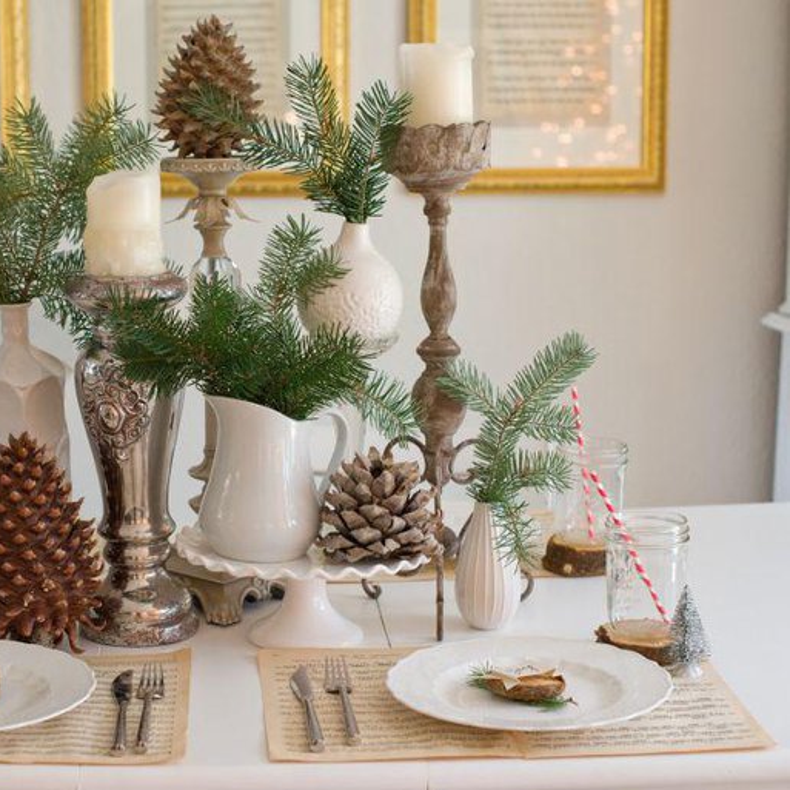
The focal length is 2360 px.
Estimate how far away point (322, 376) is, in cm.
239.4
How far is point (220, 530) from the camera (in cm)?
242.9
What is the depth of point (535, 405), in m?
2.504
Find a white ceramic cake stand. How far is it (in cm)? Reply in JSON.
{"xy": [297, 592], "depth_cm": 247.1}
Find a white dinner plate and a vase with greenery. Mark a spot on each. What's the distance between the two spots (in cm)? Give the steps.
White dinner plate: at (576, 661), depth ≈ 234.8 cm
Vase with greenery: at (11, 247), depth ≈ 261.3 cm
Gap across the image ≈ 72.7 cm
Depth gap = 261.3 - 234.8 = 26.5 cm
Straight-line distance = √(gap across the image² + depth gap²) = √(72.7² + 26.5²) = 77.4 cm
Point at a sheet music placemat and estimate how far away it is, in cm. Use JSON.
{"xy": [430, 736], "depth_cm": 221.5}
